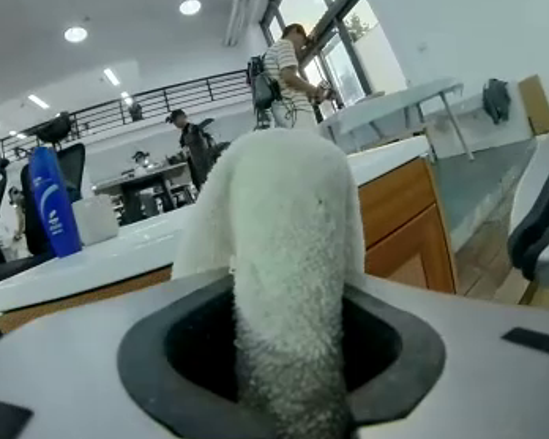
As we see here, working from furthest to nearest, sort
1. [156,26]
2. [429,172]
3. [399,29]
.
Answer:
[156,26] > [399,29] > [429,172]

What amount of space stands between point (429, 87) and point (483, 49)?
2.891 feet

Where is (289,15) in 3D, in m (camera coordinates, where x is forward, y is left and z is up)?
(4.551, -0.392, 5.096)

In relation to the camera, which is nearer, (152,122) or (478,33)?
(478,33)

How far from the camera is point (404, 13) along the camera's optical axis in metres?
1.962

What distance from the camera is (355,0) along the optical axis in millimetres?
2774

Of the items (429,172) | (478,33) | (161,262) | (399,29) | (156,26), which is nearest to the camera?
(161,262)

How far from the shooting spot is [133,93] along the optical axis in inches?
245.57

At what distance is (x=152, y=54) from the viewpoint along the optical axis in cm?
576.1

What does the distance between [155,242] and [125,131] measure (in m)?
8.009

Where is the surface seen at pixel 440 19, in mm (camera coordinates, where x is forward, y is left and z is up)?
(1663, -1878, 2042)

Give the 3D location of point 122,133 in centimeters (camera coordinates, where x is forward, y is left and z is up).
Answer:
(630.7, 477.7, 243.0)

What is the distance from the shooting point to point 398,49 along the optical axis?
2.341 meters

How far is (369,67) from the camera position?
3352 mm

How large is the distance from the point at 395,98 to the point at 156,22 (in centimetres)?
779.5

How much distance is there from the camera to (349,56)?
11.536 ft

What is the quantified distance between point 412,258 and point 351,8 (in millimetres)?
4673

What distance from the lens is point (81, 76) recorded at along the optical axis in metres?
5.347

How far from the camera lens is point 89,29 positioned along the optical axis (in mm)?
4592

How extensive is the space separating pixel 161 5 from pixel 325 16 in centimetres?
517.0

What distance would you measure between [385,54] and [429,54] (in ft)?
3.853

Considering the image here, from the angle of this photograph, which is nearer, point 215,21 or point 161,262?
point 161,262

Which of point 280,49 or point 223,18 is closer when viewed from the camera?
point 280,49
